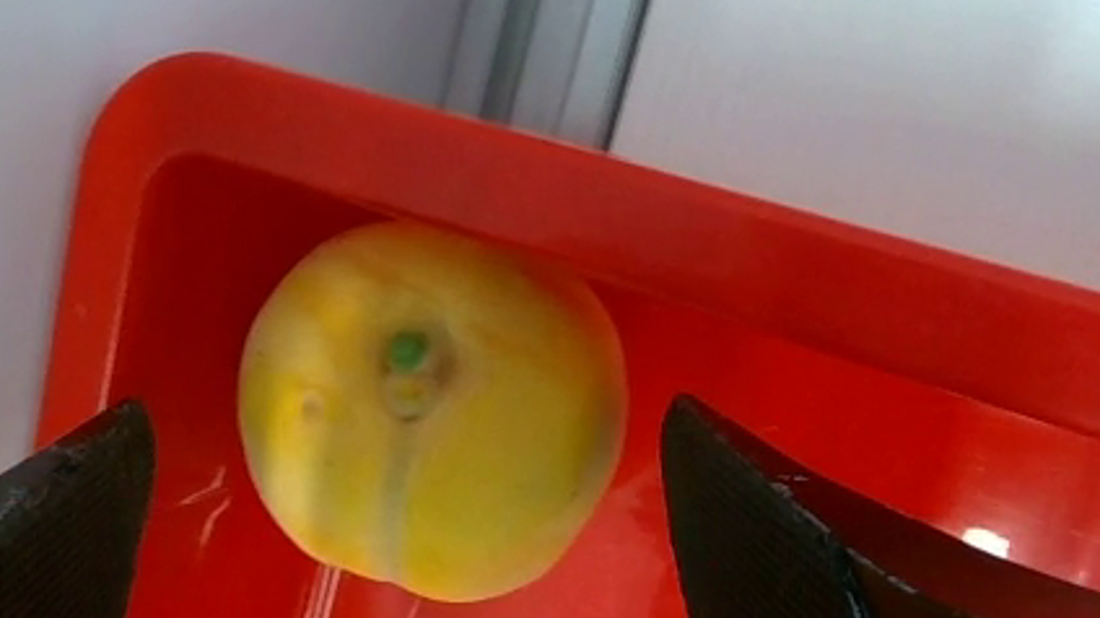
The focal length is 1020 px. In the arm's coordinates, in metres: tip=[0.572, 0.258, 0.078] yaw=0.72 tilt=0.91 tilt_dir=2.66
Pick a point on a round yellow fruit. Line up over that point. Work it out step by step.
Round yellow fruit: pixel (434, 408)
Where the gripper would land: (403, 419)
Gap right in the image ~ 0.010 m
Gap up in the image ~ 0.003 m
Image right, in the arm's axes = (cos(yaw), sin(yaw)) = (cos(0.72), sin(0.72)) = (0.752, 0.659)
Image up, in the arm's axes = (-sin(yaw), cos(yaw)) = (-0.659, 0.752)
Move = gap right * image right + gap up * image up = 0.010 * (0.752, 0.659) + 0.003 * (-0.659, 0.752) = (0.006, 0.009) m
Goal = tip + move = (0.572, 0.258) + (0.006, 0.009) = (0.578, 0.267) m
Length of the move = sqrt(0.006**2 + 0.009**2) = 0.011 m
Lined up before moving (within 0.02 m)? 0.011 < 0.02, so yes
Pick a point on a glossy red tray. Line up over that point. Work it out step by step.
Glossy red tray: pixel (823, 279)
Where the gripper would land: (403, 419)
Gap right in the image ~ 0.059 m
Gap up in the image ~ 0.022 m
Image right, in the arm's axes = (cos(yaw), sin(yaw)) = (cos(0.72), sin(0.72)) = (0.752, 0.659)
Image up, in the arm's axes = (-sin(yaw), cos(yaw)) = (-0.659, 0.752)
Move = gap right * image right + gap up * image up = 0.059 * (0.752, 0.659) + 0.022 * (-0.659, 0.752) = (0.030, 0.055) m
Goal = tip + move = (0.572, 0.258) + (0.030, 0.055) = (0.602, 0.313) m
Length of the move = sqrt(0.030**2 + 0.055**2) = 0.063 m
Lined up before moving (within 0.02 m)? 0.063 >= 0.02, so no
